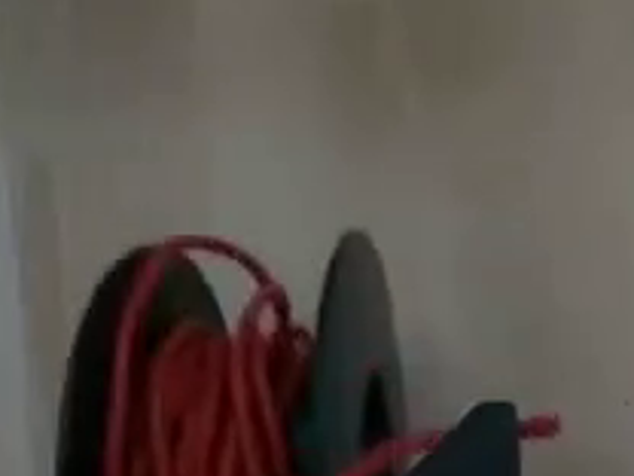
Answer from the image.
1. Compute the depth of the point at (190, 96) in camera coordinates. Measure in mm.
About 218mm.
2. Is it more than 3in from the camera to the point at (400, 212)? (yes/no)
Yes.
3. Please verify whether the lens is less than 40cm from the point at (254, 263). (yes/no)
Yes.
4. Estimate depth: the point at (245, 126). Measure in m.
About 0.213m.
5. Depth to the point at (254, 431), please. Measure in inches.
About 5.0in.
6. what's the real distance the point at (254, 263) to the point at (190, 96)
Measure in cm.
About 4.5cm.
